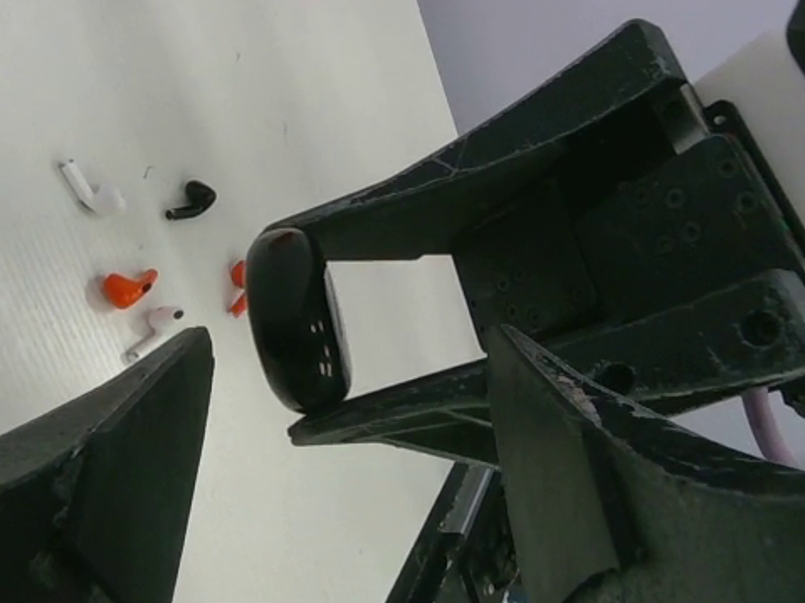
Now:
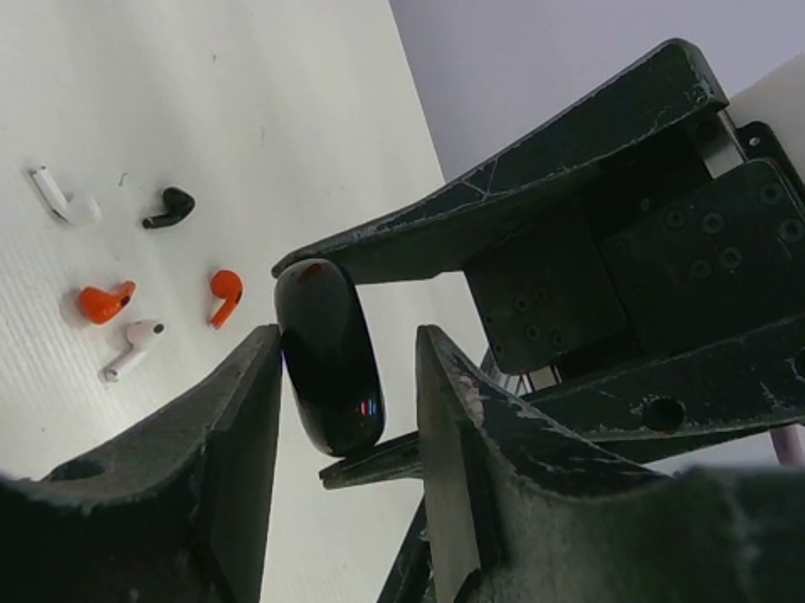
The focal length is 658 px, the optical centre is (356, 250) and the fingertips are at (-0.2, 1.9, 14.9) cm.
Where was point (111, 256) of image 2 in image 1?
[135, 245]
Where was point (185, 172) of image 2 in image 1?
[208, 166]
